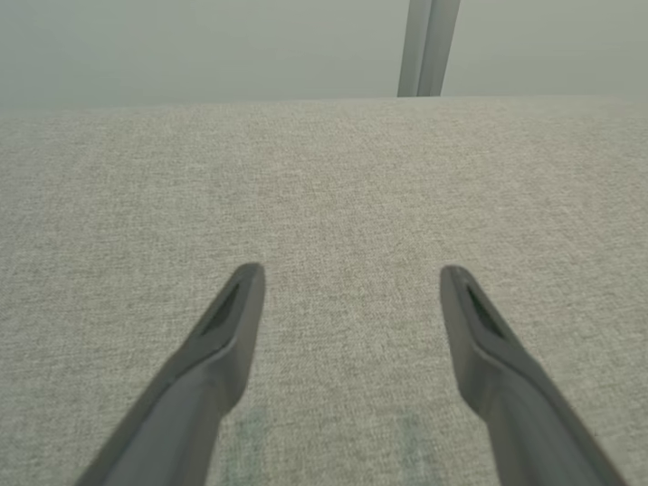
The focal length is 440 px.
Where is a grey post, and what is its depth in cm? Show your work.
Location: (430, 17)
Edges: (407, 16), (455, 23)
Size in pixels = sqrt((455 - 407)^2 + (23 - 16)^2) = 49 px
True size ≈ 6.9 cm
Distance = focal length * true size / size in pixels = 440 * 6.9 / 49 = 62.0 cm
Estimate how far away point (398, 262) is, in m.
0.18
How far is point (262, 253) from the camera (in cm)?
18.5
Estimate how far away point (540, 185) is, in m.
0.24
